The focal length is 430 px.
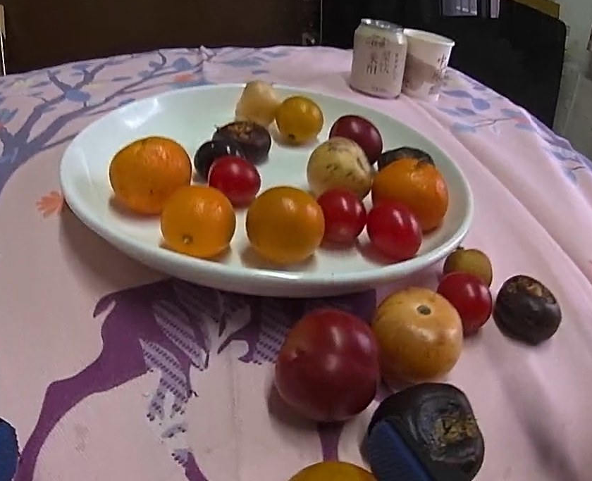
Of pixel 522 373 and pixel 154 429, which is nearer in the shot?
pixel 154 429

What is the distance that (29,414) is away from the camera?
0.138 metres

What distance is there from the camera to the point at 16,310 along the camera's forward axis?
0.587ft

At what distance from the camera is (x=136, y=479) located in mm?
128

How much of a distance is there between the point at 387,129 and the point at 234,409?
0.260 meters

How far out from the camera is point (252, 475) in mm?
138

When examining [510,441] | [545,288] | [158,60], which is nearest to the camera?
[510,441]

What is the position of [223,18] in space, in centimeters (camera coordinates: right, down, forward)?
(-16.6, -62.6, 109.3)

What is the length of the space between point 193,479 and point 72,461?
4.6cm

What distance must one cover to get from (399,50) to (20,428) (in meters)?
0.520

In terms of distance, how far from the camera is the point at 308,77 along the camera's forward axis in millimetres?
534

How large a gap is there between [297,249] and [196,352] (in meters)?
0.066

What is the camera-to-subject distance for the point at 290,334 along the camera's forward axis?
0.161m

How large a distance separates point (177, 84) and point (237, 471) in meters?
0.436

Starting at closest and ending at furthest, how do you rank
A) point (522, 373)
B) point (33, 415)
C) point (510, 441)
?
1. point (33, 415)
2. point (510, 441)
3. point (522, 373)

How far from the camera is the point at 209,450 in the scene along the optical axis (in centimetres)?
14.3

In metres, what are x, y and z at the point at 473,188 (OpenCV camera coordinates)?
(0.150, -0.047, 0.343)

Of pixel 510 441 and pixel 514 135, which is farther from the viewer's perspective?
pixel 514 135

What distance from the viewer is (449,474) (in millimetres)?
83

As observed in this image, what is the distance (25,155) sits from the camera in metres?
0.307

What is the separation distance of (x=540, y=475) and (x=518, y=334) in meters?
0.079

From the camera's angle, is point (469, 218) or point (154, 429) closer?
point (154, 429)

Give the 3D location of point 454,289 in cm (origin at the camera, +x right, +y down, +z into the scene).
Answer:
(7.9, 2.1, 20.3)
